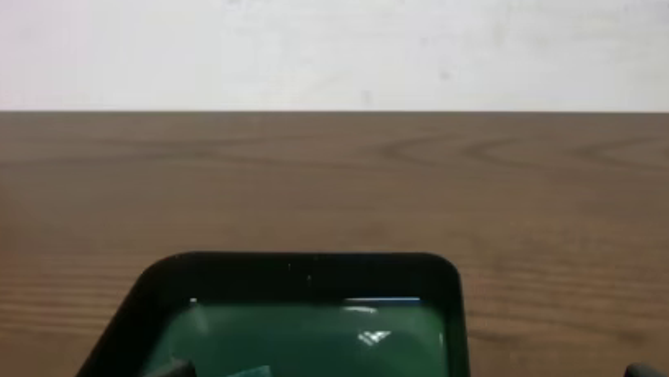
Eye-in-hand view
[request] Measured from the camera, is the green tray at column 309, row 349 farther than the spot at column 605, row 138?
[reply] no
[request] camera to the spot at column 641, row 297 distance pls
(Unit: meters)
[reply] around 0.327 meters
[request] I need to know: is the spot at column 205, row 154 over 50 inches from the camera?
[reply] no
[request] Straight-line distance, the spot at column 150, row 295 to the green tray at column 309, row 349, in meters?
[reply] around 0.101 meters
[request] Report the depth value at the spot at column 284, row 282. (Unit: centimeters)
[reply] around 34.3 centimeters
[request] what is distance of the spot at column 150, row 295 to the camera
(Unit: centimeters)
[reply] around 33.4 centimeters
